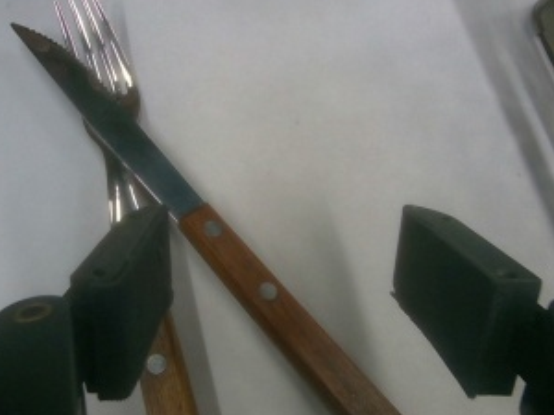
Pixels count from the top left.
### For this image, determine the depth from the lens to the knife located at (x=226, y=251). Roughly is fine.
Roughly 5 in

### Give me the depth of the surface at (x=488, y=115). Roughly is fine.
Roughly 6 in

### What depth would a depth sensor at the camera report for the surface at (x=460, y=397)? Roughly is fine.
Roughly 5 in

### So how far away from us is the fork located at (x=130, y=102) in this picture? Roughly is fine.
Roughly 6 in

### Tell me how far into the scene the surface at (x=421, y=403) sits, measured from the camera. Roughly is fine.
Roughly 5 in

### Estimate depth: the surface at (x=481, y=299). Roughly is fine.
Roughly 3 in

